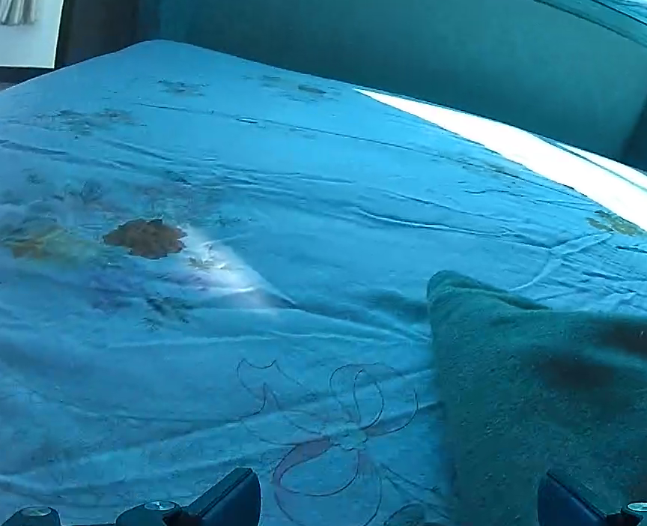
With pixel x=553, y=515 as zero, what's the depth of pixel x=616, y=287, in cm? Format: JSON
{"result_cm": 37.6}
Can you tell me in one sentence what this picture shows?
A blue sheet with a flower pattern is spread over what looks like a bed, with a dark green fuzzy cloth on the right, a bright strip of light at the upper right, and dark gripper tips along the bottom edge.
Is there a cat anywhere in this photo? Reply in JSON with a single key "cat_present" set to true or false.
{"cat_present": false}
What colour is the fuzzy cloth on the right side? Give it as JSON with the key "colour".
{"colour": "dark green"}
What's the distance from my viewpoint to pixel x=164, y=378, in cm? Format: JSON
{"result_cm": 26.7}
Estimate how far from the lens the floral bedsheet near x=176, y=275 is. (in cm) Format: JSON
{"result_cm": 36.0}
